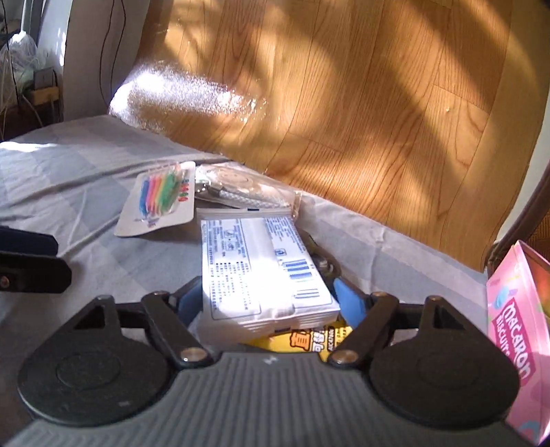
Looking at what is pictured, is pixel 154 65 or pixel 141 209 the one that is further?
pixel 154 65

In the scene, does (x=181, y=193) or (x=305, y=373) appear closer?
(x=305, y=373)

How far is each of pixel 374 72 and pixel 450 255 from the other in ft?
0.904

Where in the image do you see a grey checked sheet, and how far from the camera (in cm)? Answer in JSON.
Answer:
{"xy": [86, 162], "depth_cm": 26.4}

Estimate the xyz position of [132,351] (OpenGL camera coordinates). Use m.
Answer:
(-0.034, -0.033, -0.051)

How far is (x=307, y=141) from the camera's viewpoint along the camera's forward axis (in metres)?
0.357

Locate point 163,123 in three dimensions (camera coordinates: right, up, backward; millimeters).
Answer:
(-186, 172, -407)

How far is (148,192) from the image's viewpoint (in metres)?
0.217

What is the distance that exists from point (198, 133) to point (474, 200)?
43.4cm

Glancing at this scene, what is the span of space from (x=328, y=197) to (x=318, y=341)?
0.226m

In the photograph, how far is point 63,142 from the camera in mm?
298

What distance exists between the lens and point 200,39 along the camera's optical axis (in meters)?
0.372

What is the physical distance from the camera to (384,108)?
29.6 cm

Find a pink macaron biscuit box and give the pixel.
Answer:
(519,327)

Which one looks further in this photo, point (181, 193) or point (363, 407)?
point (181, 193)

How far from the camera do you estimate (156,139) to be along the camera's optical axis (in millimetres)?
379

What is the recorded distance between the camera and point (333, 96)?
1.058 ft

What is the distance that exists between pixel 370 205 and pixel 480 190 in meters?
0.173

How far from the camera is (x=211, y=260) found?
0.502ft
